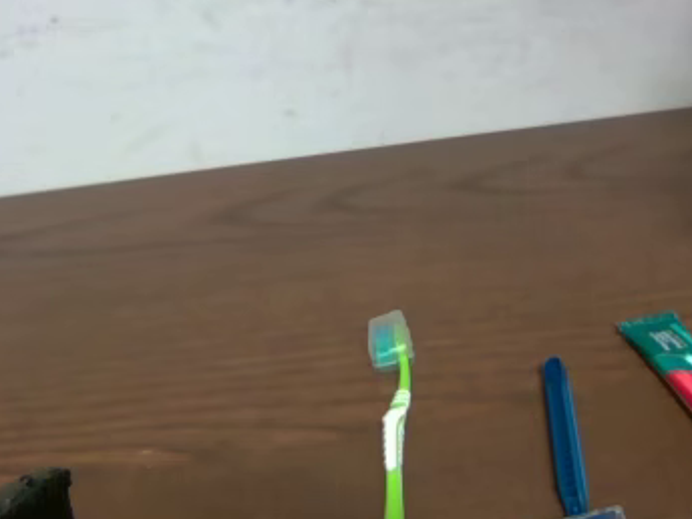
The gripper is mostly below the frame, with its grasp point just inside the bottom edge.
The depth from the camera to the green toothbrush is 373 mm.
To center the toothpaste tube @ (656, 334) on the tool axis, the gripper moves 153 mm right and 115 mm down.
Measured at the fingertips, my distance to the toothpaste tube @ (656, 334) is 298 mm.
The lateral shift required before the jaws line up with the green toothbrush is 9 mm right.
